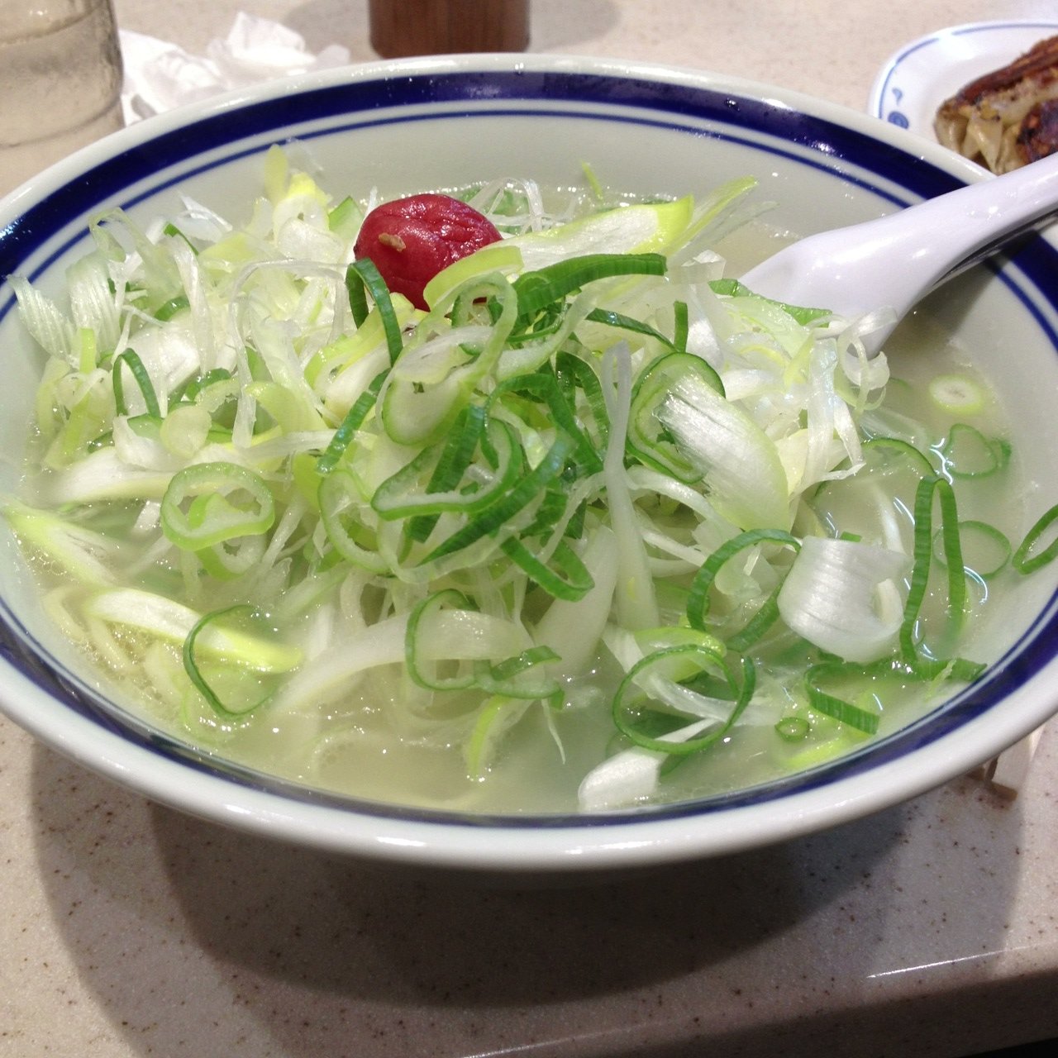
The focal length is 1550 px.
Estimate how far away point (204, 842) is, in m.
0.271
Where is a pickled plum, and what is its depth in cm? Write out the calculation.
Pixel: (421, 240)
Endpoints: (358, 258), (489, 220)
Size in pixels = √((489 − 358)² + (258 − 220)²) = 136 px
Physical size ≈ 2.6 cm
Depth = focal length × physical size / size in pixels = 1550 × 2.6 / 136 = 29.6 cm
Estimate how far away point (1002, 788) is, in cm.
28.1
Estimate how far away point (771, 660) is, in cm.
26.5
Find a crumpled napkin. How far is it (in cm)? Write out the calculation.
Pixel: (214, 69)
Endpoints: (125, 82), (345, 48)
Size in pixels = √((345 − 125)² + (82 − 48)²) = 223 px
Physical size ≈ 6.6 cm
Depth = focal length × physical size / size in pixels = 1550 × 6.6 / 223 = 45.9 cm
